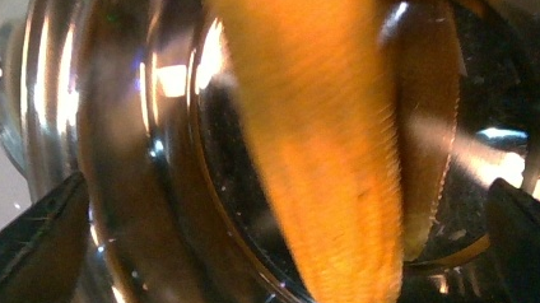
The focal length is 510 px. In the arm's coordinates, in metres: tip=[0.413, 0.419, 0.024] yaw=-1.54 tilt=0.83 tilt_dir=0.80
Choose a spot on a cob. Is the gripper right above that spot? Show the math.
Cob: pixel (316, 149)
Where the gripper would land: (448, 150)
Error right in the picture ≈ -0.022 m
Error up in the picture ≈ 0.004 m
Picture right, in the arm's axes = (cos(yaw), sin(yaw)) = (cos(-1.54), sin(-1.54)) = (0.031, -1.000)
Picture up, in the arm's axes = (-sin(yaw), cos(yaw)) = (1.000, 0.031)
Move = error right × picture right + error up × picture up = -0.022 × (0.031, -1.000) + 0.004 × (1.000, 0.031) = (0.003, 0.022) m
Target = tip + move = (0.413, 0.419) + (0.003, 0.022) = (0.416, 0.441) m
Length of the move = √(0.003² + 0.022²) = 0.022 m
Lined up (within 0.02 m)? 0.022 ≥ 0.02, so no
